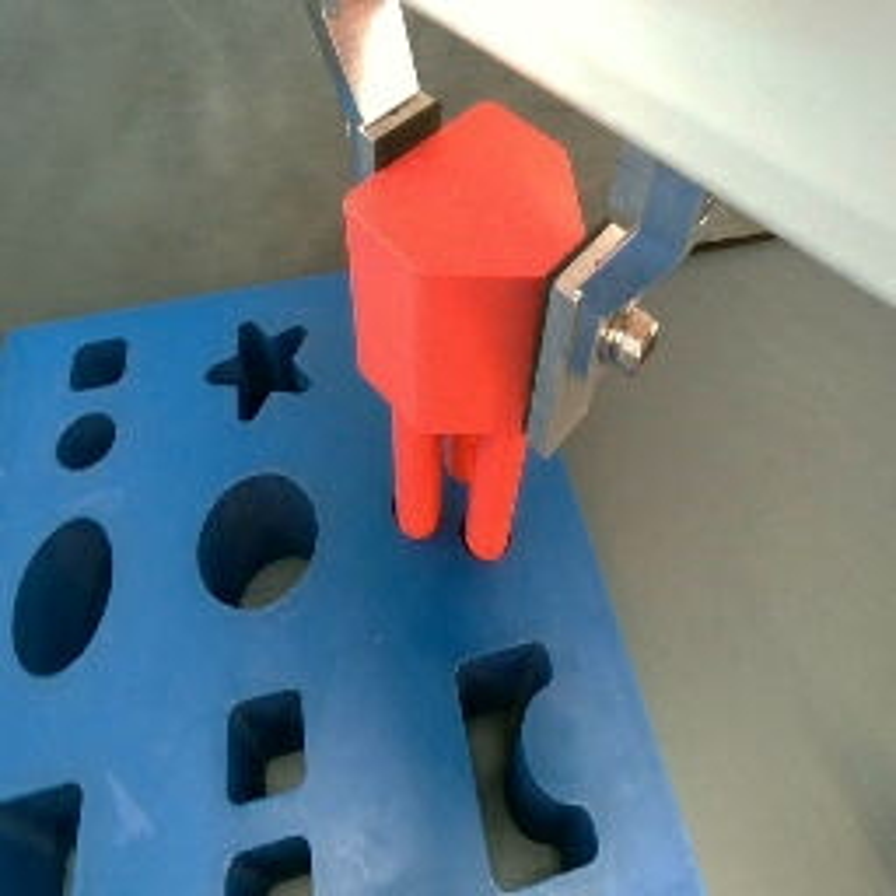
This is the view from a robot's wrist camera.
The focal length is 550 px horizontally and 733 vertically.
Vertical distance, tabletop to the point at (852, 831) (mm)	0
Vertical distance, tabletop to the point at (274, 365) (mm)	37
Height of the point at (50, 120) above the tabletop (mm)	77
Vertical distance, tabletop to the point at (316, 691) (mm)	49
